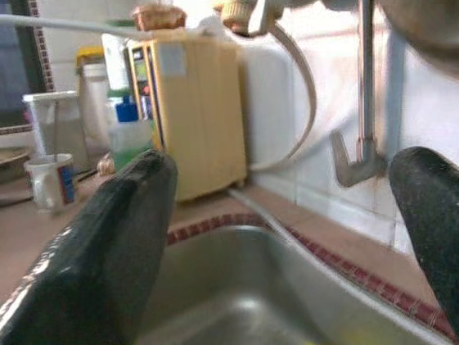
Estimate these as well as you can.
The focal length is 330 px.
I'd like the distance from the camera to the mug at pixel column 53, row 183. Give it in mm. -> About 578 mm
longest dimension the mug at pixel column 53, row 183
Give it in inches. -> About 4.3 in
